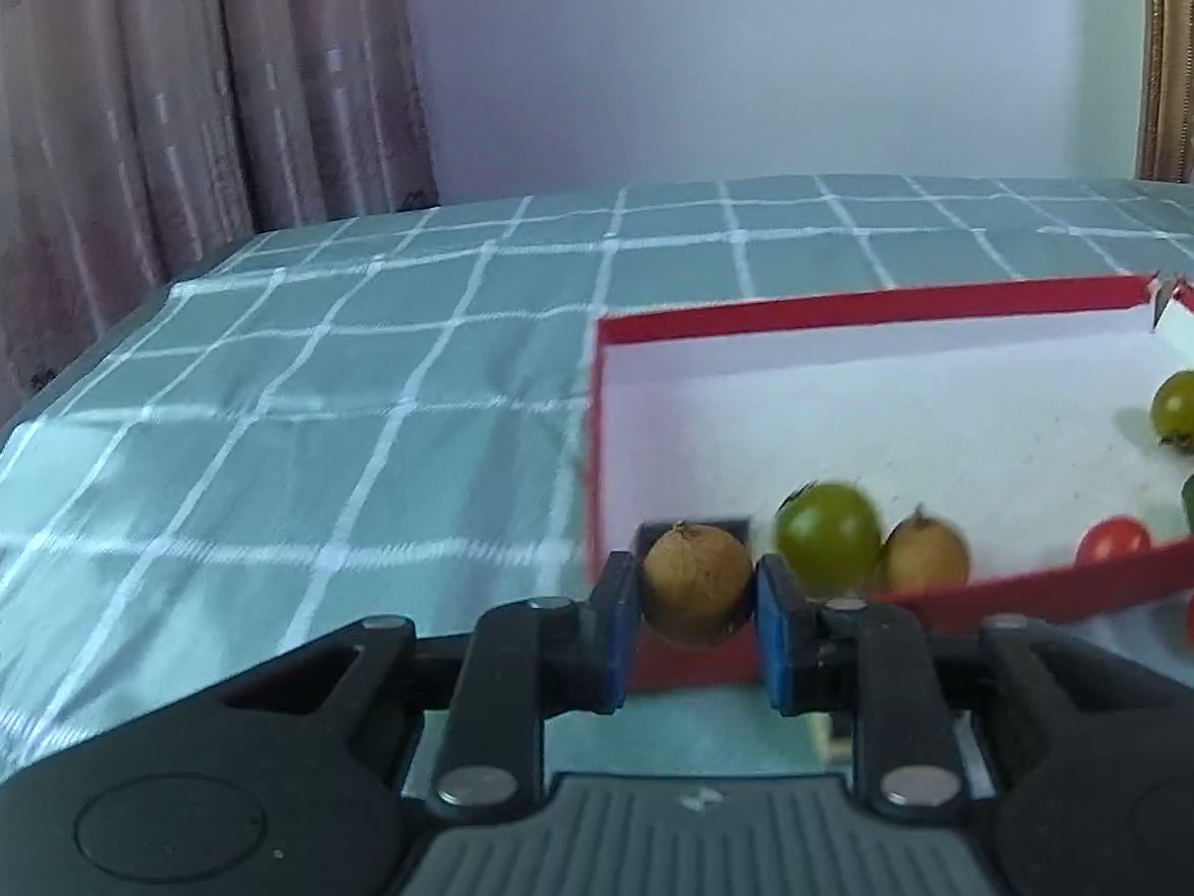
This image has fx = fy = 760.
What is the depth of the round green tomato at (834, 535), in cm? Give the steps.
True size ~ 3.1 cm
Opposite edges: (778, 551), (878, 524)
Size in pixels = sqrt((878 - 778)**2 + (551 - 524)**2) = 104 px
Distance from the camera = focal length * true size / size in pixels = 760 * 3.1 / 104 = 22.7 cm
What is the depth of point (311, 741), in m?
0.062
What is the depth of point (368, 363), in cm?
38.3
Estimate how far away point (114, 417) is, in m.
0.343
